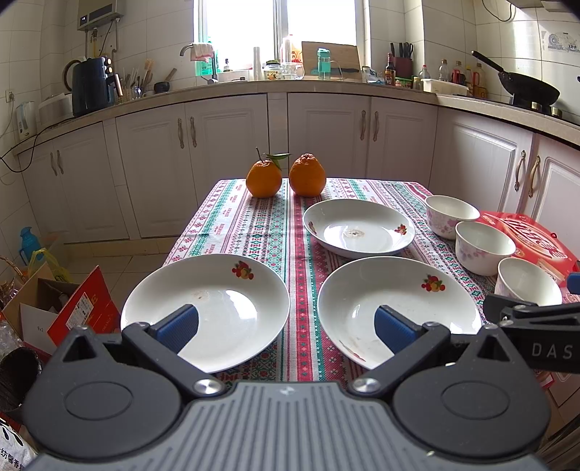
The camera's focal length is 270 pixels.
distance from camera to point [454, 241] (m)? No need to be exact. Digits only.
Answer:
0.42
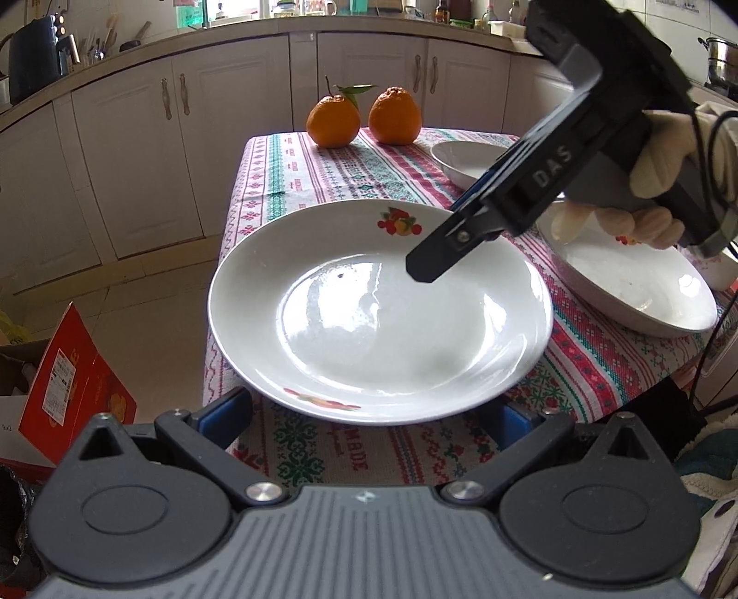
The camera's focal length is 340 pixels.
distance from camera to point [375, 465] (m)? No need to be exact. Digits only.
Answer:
0.13
